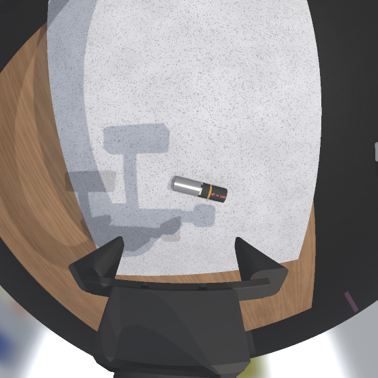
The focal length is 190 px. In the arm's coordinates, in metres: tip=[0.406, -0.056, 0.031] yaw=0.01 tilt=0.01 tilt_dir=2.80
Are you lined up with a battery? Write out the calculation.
Battery: at (200, 189)
Spot straight below the gripper: (183, 190)
Error right in the image ~ 0.021 m
Error up in the image ~ 0.011 m
Image right, in the arm's axes = (cos(yaw), sin(yaw)) = (cos(0.01), sin(0.01)) = (1.000, 0.010)
Image up, in the arm's axes = (-sin(yaw), cos(yaw)) = (-0.010, 1.000)
Move = error right * image right + error up * image up = 0.021 * (1.000, 0.010) + 0.011 * (-0.010, 1.000) = (0.021, 0.011) m
Goal = tip + move = (0.406, -0.056) + (0.021, 0.011) = (0.427, -0.045) m
Length of the move = sqrt(0.021**2 + 0.011**2) = 0.024 m
Lined up (within 0.02 m)? 0.024 >= 0.02, so no
